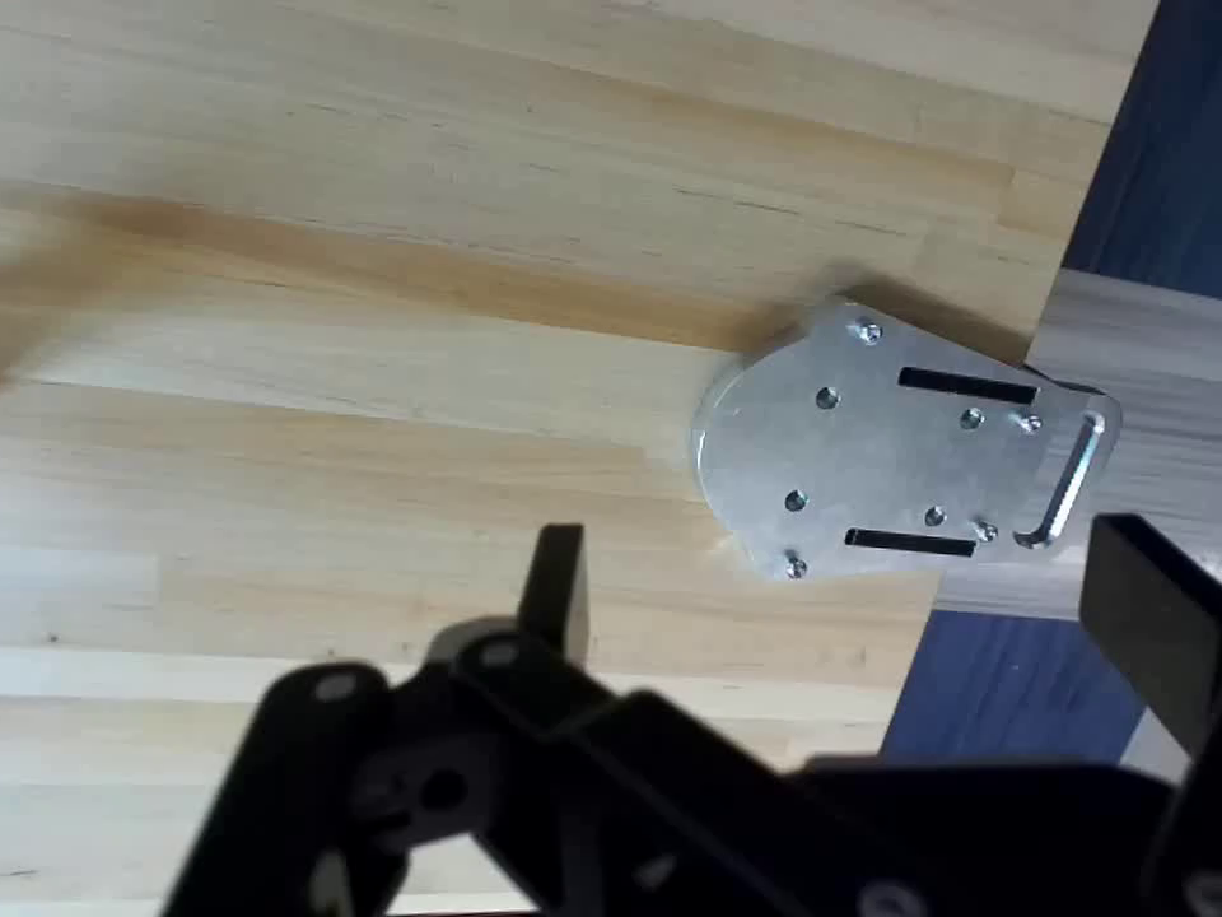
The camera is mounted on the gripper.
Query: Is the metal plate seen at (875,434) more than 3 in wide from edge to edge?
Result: yes
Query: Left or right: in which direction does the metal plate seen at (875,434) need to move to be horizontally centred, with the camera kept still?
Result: left
